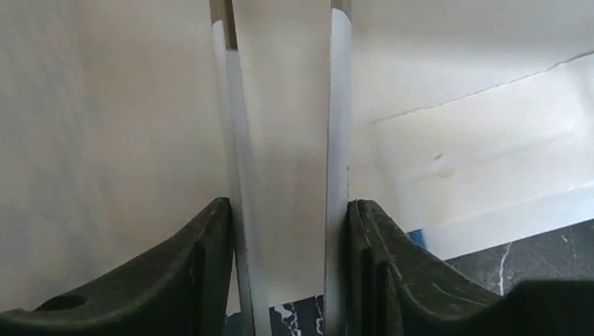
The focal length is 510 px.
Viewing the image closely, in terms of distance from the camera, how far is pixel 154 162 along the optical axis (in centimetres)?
22.5

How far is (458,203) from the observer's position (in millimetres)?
199

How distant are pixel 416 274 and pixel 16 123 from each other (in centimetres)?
21.2

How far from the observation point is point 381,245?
104mm

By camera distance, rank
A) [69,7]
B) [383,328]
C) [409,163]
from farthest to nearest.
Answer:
[69,7] > [409,163] > [383,328]

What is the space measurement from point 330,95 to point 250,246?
0.072 meters

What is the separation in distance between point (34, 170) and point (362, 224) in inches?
6.96

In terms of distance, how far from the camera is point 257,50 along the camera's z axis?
214 millimetres

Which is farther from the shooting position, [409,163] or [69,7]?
[69,7]

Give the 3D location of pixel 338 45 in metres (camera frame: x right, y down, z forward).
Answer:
(0.017, -0.050, 0.206)

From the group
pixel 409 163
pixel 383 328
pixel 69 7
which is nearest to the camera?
pixel 383 328

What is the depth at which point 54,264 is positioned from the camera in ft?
0.774

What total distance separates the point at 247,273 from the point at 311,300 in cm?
3.0

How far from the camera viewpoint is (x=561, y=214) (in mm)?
193

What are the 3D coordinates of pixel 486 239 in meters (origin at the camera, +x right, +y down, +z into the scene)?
(0.075, 0.028, 0.199)

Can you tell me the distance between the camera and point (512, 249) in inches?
7.75

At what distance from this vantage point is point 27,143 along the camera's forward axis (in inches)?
9.23

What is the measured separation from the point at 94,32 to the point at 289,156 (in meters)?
0.102

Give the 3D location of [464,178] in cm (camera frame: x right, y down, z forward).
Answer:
(6.6, 0.4, 19.8)

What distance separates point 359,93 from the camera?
20.6 cm

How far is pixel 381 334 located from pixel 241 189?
139 millimetres

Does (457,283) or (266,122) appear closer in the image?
(457,283)

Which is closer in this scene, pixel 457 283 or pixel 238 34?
pixel 457 283
